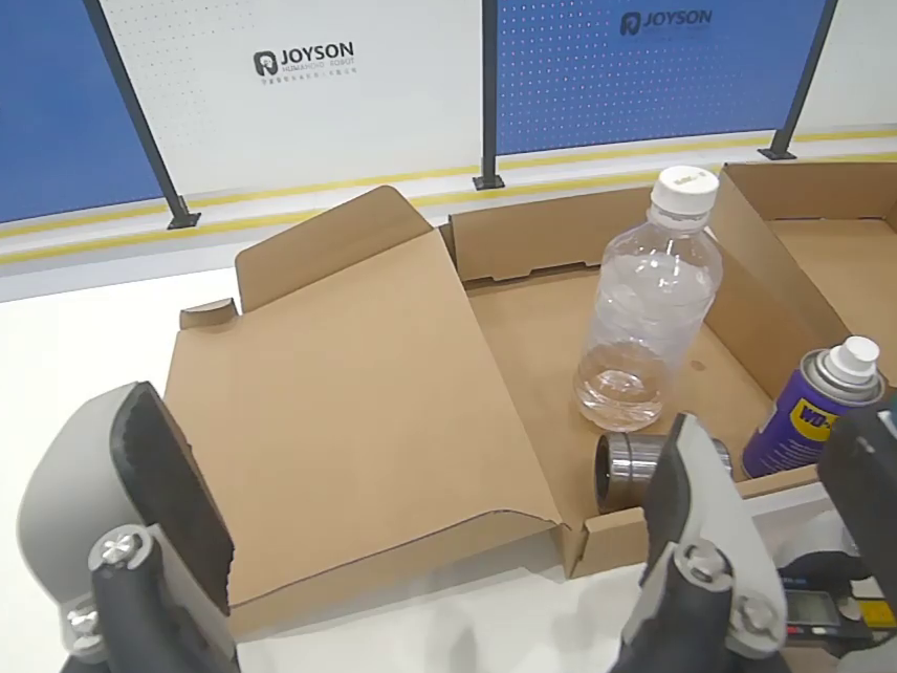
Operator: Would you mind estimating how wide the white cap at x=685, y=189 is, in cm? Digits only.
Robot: 2.9
